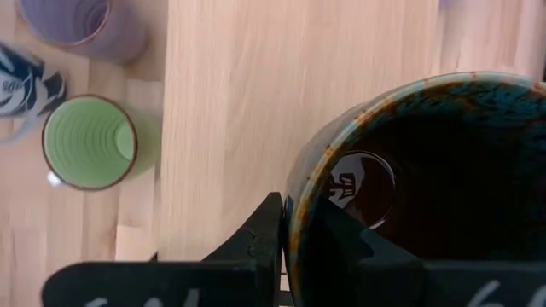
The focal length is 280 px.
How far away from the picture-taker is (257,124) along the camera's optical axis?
20.6 cm

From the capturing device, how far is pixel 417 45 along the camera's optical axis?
0.658 feet

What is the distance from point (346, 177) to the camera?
181 mm

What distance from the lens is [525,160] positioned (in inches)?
4.22

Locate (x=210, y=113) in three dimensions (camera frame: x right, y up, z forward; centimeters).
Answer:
(-4.5, 3.1, 20.5)

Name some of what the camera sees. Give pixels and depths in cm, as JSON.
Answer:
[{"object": "dark brown mug", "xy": [409, 188], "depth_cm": 17.1}]

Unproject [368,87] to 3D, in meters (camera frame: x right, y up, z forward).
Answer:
(0.071, 0.050, 0.203)

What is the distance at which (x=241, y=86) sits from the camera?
0.20 m

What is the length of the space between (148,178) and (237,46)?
23.0 centimetres

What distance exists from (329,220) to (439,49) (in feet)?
1.19

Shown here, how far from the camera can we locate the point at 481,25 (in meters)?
0.34

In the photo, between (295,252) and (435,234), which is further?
(435,234)

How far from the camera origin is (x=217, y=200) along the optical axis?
21.1 cm

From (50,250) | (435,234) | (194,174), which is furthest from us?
(50,250)

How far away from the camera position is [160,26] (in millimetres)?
341

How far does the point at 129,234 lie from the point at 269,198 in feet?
1.09

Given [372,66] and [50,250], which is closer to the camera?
[372,66]

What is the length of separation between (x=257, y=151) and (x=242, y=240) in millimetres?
142
